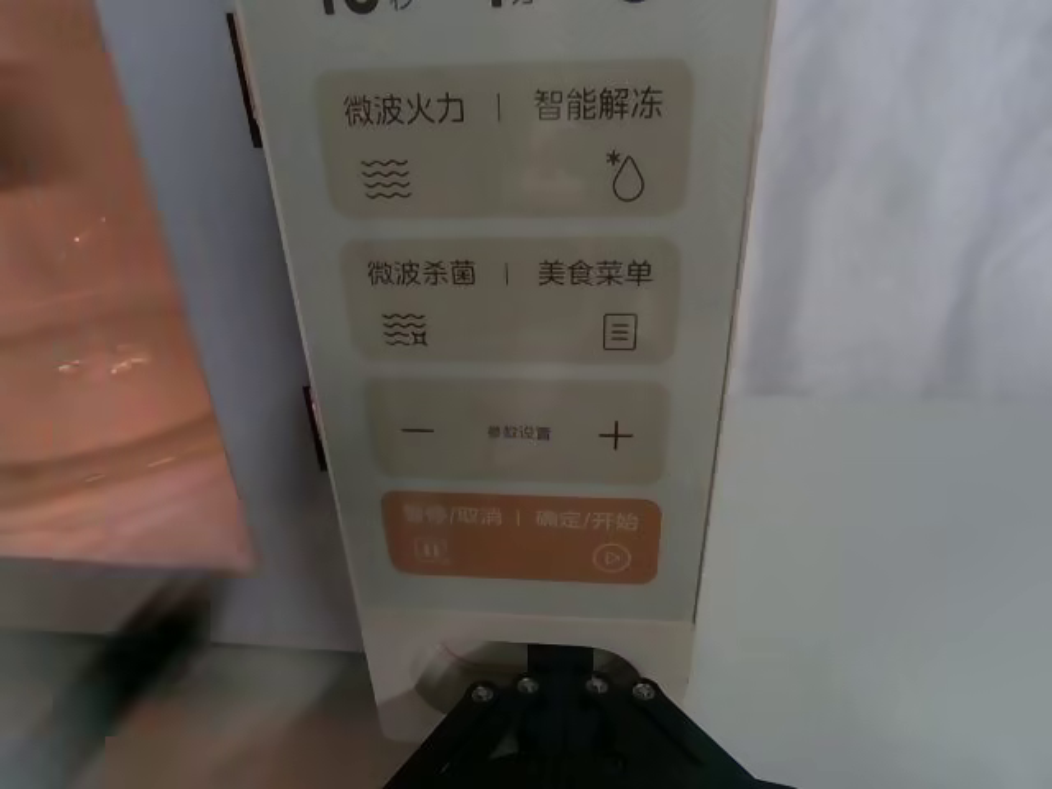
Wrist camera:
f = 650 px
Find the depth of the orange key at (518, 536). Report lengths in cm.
It's 14 centimetres away.
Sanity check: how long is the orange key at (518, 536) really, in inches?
Probably 2 inches.
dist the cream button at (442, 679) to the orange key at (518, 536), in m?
Looks like 0.05 metres.
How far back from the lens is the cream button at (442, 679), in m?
Its depth is about 0.16 metres.
